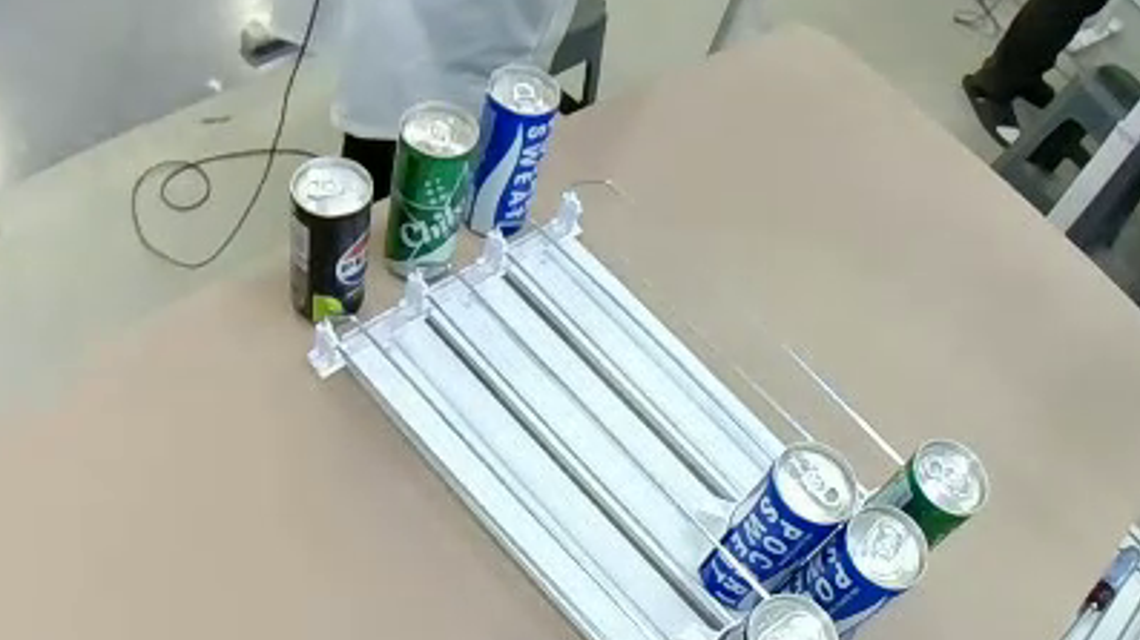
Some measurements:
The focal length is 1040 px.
I'm wondering whether the green can at pixel (x=435, y=167) is less wide than 8 cm.
Options: Yes | No
=> Yes
What depth would a depth sensor at the camera report for the green can at pixel (x=435, y=167)?
Options: 33 cm | 65 cm | 91 cm | 46 cm
=> 65 cm
In this picture, how far from the camera is the black-and-blue aluminium Pepsi can at pixel (x=874, y=558)?
Options: 56 cm | 83 cm
=> 56 cm
How far does the camera sit from the rack at pixel (x=607, y=457)?
Options: 141 cm | 71 cm
=> 71 cm
